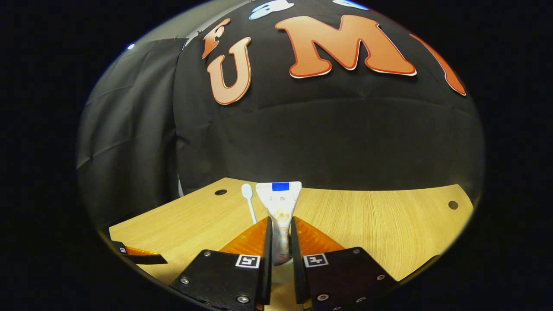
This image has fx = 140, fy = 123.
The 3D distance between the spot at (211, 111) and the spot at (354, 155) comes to 604 millimetres.
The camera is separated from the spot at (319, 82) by 287 millimetres.
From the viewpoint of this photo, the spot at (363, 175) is 329 millimetres away.
